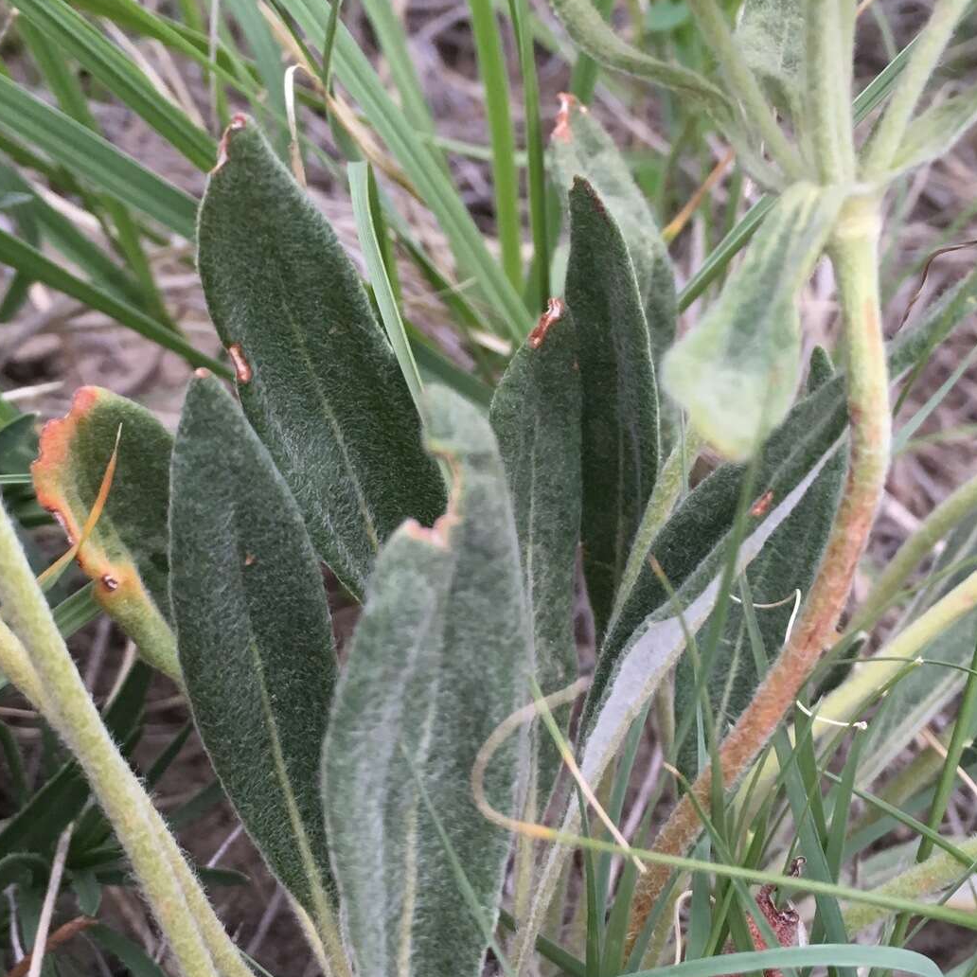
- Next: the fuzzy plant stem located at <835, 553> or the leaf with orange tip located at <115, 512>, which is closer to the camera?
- the fuzzy plant stem
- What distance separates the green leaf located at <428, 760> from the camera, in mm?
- around 182 mm
